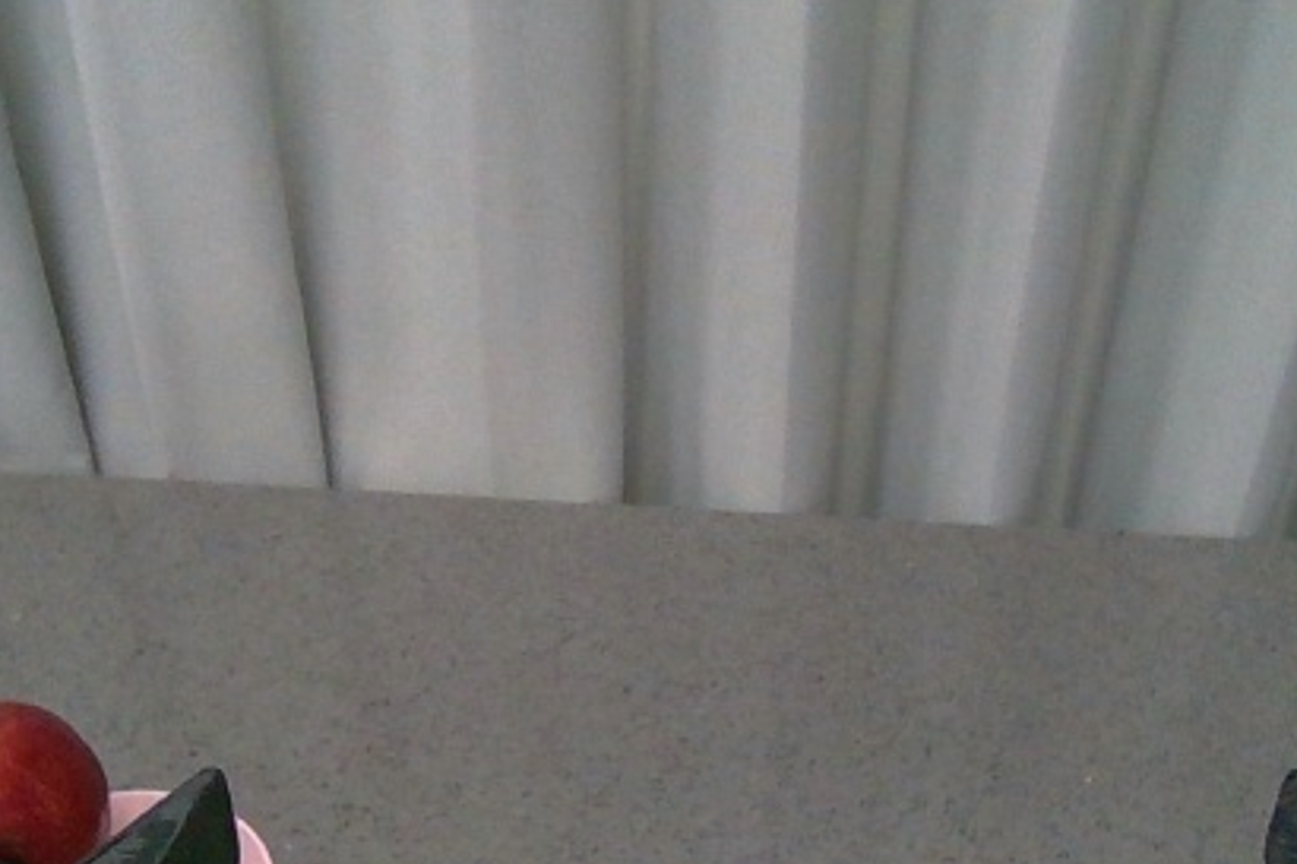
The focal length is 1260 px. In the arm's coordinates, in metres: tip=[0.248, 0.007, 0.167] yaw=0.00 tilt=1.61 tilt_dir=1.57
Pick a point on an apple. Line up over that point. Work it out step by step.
Apple: pixel (1, 780)
Where the gripper would land: below the picture
Gap right in the picture ≈ -0.194 m
Gap up in the picture ≈ 0.207 m
Picture right, in the arm's axes = (cos(yaw), sin(yaw)) = (cos(0.00), sin(0.00)) = (1.000, 0.000)
Picture up, in the arm's axes = (-sin(yaw), cos(yaw)) = (0.000, 1.000)
Move = gap right · picture right + gap up · picture up = -0.194 · (1.000, 0.000) + 0.207 · (0.000, 1.000) = (-0.194, 0.207) m
Target = tip + move = (0.248, 0.007) + (-0.194, 0.207) = (0.054, 0.214) m
Distance to move = √((-0.194)² + 0.207²) = 0.284 m
Already lined up (within 0.02 m)? 0.284 ≥ 0.02, so no
